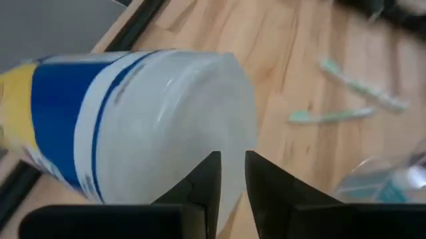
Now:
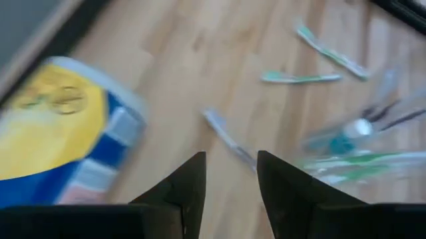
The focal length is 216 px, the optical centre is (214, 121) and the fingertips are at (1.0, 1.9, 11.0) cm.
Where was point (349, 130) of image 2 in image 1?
[400, 180]
